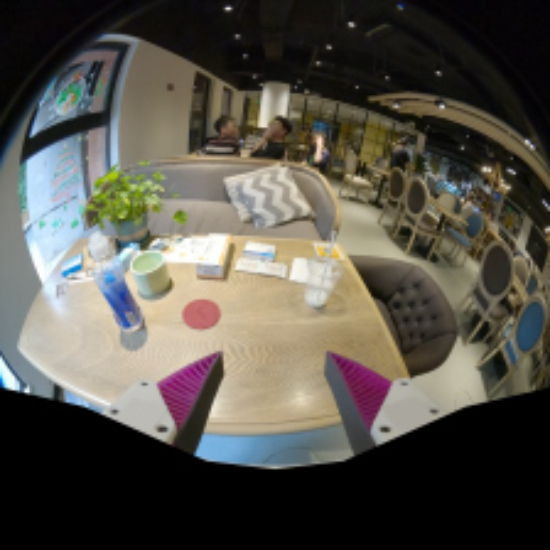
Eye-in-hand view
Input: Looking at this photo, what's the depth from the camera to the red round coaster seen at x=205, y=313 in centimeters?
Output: 47.6
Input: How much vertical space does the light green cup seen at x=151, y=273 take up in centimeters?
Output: 7.8
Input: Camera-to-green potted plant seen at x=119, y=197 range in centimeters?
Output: 51.6
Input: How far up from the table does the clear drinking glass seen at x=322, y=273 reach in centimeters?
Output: 11.0
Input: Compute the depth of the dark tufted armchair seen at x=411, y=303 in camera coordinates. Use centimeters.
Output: 82.9
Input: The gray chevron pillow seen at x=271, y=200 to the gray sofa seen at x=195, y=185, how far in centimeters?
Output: 61.9
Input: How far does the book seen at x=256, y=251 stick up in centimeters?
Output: 2.5
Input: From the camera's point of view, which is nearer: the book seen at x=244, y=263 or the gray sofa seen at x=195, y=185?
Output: book
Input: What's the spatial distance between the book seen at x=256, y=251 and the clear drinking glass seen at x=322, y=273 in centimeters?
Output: 25.3
